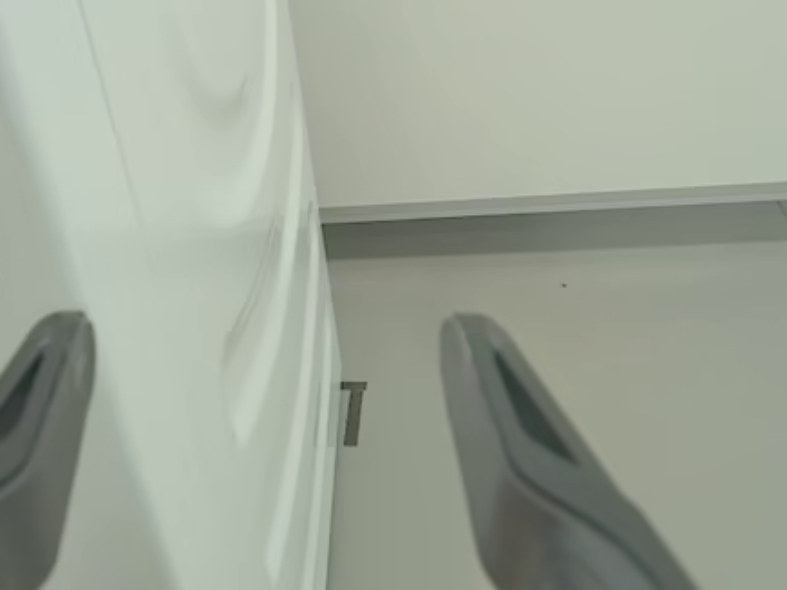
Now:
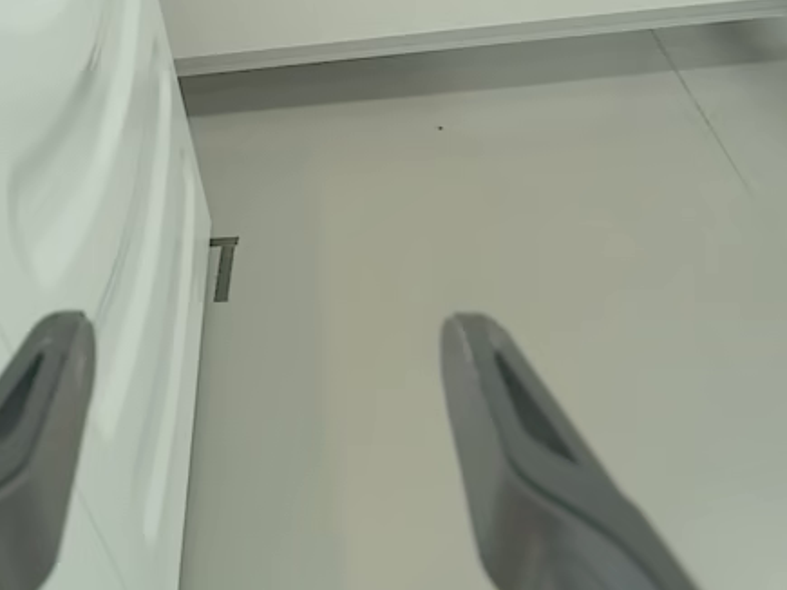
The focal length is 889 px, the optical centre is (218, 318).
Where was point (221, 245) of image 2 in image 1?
[351, 388]
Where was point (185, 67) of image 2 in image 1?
[328, 216]
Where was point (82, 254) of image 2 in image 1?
[261, 411]
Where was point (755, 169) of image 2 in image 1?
out of view
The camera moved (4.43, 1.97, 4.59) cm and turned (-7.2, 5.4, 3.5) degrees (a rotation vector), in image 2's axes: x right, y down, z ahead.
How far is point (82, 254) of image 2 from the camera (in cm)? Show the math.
Same point in image 1: (261, 411)
Lens distortion: small
With the camera's turn undone = (261, 411) rotated by (7.2, -5.4, -3.5) degrees = (179, 299)
Shift in x = 179 - 82 = 97 px
Pixels from centre = 179 - 218 = -39 px
Depth = (focal length × move right - pixels from centre × move ahead) / shift = (889 × 4.43 - (-39) × 4.59) / 97 = (3938.27 - (-179.01)) / 97 = 4117.28 / 97 = 42.4 cm
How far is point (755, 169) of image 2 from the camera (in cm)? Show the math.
Same point in image 1: out of view, so can't triangulate
Depth by eye ≈ 78.2 cm
